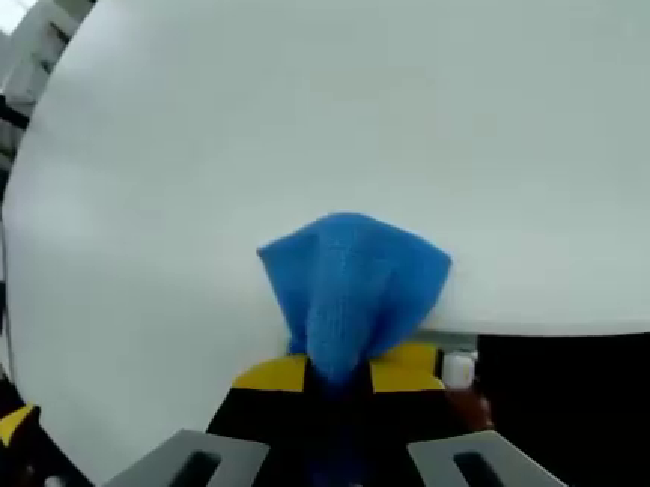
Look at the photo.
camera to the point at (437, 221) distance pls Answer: 137 mm.
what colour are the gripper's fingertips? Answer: Yellow and black
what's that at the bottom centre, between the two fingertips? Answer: It's a piece of cloth held in the gripper.
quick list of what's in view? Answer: Cloth, table, gripper with fingers
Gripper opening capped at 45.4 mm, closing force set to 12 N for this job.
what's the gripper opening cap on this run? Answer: 45.4 mm
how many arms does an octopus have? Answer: Eight
